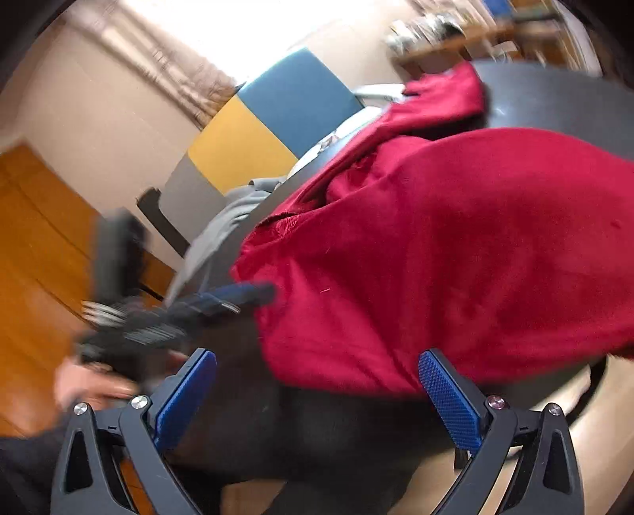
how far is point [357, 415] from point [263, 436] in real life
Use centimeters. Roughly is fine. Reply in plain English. Point [357, 415] lies at a distance from point [263, 436] of about 10 cm.
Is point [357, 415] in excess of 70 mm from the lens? Yep
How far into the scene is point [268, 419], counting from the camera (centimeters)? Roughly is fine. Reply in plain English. The range from the camera to point [268, 419] is 20 cm.
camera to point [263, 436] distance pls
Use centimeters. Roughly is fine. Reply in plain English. Measured from the camera, point [263, 436] is 18 cm away.
